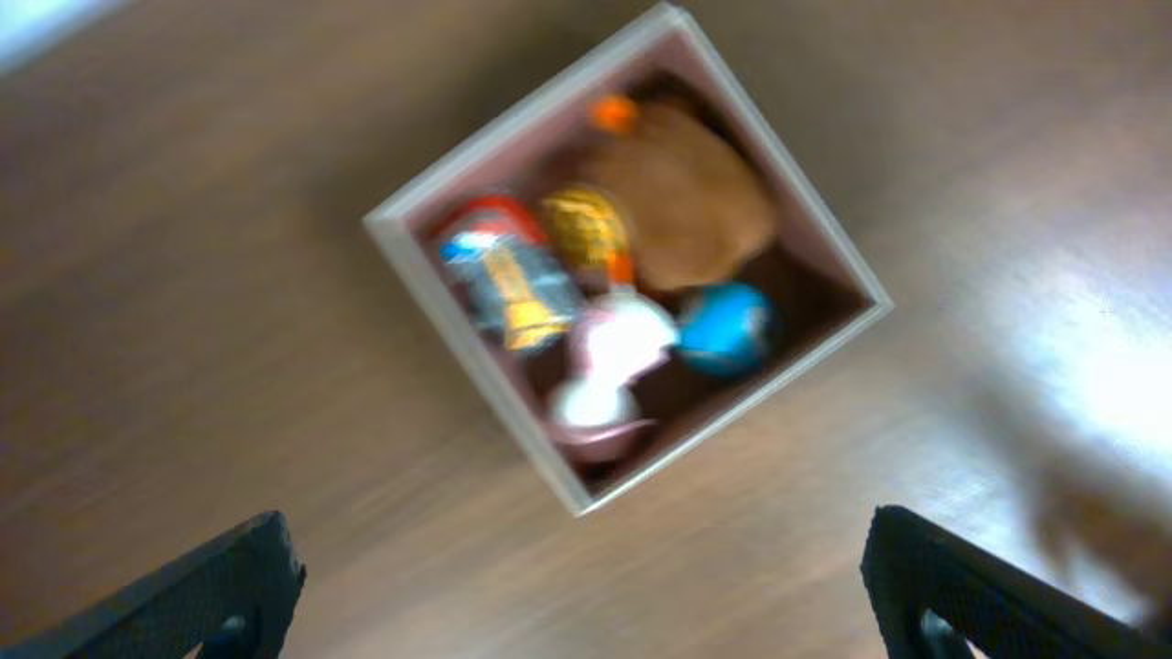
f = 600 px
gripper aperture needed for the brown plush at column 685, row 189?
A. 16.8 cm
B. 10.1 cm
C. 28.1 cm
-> B. 10.1 cm
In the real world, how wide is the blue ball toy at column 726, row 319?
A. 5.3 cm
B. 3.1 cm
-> A. 5.3 cm
